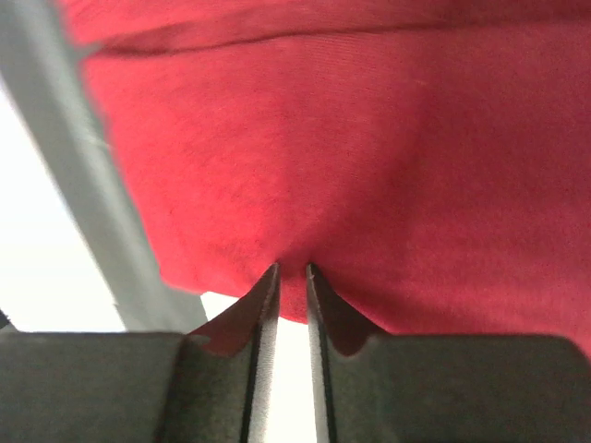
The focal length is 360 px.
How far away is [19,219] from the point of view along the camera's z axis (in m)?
0.325

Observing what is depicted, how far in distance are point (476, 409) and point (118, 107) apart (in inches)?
6.52

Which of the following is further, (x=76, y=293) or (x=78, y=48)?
(x=76, y=293)

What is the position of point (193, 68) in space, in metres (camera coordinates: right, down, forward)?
(-0.037, -0.056, 0.129)

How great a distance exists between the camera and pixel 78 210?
0.248 m

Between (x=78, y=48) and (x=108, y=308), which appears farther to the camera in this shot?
(x=108, y=308)

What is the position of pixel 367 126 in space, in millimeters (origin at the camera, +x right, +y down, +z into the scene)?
(22, -30, 110)

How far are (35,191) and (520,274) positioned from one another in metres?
0.313

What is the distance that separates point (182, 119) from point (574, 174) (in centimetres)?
12.7

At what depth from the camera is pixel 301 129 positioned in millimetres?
121

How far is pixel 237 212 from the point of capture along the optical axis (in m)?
0.150

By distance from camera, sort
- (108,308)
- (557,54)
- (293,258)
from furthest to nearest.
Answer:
(108,308), (293,258), (557,54)

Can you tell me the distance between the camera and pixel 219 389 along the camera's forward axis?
5.0cm

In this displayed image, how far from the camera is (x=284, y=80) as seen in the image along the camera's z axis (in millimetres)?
115

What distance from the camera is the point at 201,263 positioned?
17.9 cm

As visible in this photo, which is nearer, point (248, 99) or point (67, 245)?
point (248, 99)

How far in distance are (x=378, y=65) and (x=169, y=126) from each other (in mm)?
86

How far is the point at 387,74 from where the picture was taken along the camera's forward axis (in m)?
0.099

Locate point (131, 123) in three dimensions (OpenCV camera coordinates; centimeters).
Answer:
(-7.0, -4.4, 15.3)

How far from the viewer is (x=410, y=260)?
0.124m

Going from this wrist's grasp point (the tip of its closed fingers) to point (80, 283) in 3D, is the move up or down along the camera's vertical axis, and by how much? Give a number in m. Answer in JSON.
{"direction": "down", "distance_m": 0.035}

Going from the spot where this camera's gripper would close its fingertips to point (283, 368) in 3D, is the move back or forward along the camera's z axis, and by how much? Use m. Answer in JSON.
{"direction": "forward", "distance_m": 0.064}

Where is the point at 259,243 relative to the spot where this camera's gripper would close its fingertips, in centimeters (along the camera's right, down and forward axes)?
(-1.4, -1.2, 0.3)

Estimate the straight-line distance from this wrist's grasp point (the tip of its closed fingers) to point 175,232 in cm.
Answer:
6.6

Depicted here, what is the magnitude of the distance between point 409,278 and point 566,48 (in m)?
0.078

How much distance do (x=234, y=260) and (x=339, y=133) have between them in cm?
7.9

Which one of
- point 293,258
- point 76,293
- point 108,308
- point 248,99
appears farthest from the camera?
point 76,293
